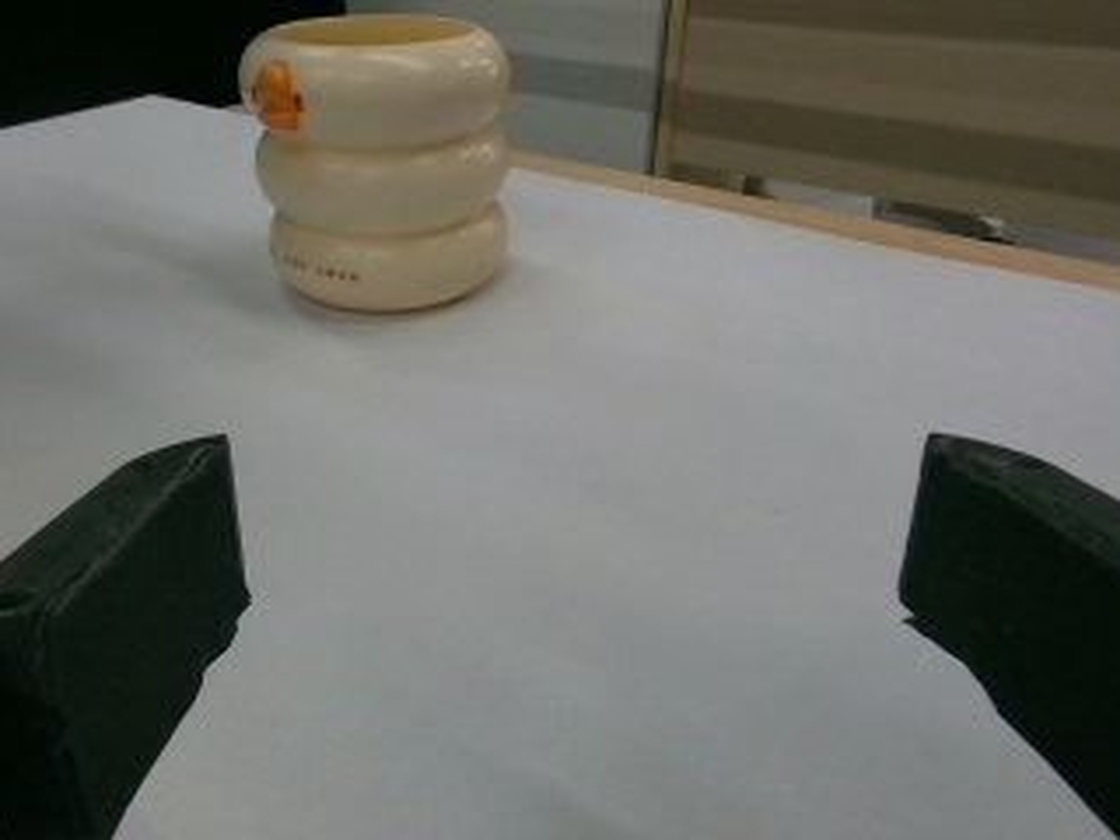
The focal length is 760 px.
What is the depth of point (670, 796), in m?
0.145
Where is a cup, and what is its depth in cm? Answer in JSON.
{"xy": [376, 155], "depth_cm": 27.3}
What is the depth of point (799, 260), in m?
0.356
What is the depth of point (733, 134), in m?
1.415
